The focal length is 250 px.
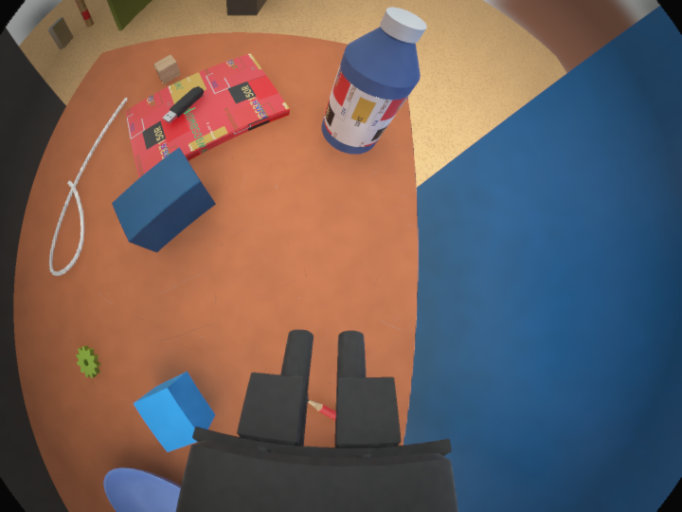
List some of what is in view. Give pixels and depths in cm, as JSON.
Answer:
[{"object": "bottle", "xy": [373, 82], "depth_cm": 15.0}, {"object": "USB stick", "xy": [183, 104], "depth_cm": 19.5}, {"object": "gear", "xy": [88, 361], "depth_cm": 14.7}, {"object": "book", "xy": [208, 118], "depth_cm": 20.9}, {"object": "cube", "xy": [167, 69], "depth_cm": 19.4}, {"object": "block", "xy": [175, 411], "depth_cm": 13.6}]

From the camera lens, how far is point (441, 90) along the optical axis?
1208 millimetres

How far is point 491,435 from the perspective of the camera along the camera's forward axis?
0.351m

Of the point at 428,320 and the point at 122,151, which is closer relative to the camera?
the point at 122,151

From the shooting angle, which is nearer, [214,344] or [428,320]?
[214,344]

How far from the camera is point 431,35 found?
133.8 centimetres

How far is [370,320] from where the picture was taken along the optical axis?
0.752ft

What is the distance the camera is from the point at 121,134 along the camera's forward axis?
19.2 cm

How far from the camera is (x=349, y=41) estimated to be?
1.116m

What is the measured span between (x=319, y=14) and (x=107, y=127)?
1.712 meters

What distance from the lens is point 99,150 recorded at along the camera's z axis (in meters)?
0.182

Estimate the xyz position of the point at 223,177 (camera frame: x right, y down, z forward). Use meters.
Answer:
(-0.113, -0.075, 0.216)

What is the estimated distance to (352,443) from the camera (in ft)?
0.242

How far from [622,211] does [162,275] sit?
1.784 ft

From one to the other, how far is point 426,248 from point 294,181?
1.861 ft

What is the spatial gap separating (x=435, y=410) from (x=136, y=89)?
88.3 centimetres

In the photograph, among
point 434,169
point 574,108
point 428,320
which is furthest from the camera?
point 434,169

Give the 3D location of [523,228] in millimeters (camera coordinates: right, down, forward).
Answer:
(331, -49, 374)
